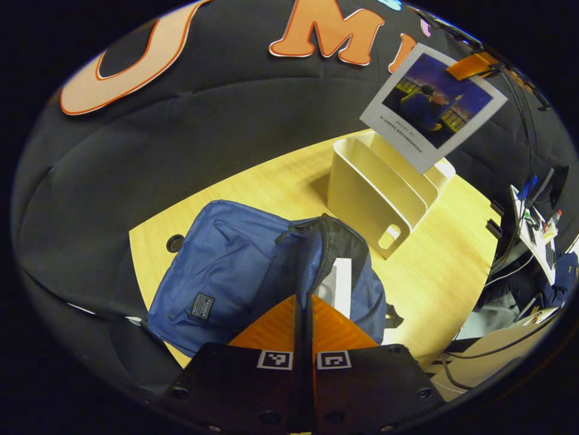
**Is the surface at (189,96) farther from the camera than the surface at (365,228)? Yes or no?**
No

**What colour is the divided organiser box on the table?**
Cream or off-white

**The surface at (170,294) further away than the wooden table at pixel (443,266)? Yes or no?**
No

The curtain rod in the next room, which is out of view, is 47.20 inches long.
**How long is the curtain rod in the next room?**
47.20 inches

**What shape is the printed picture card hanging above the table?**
The picture card is rectangular.

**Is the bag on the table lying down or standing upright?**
Lying down

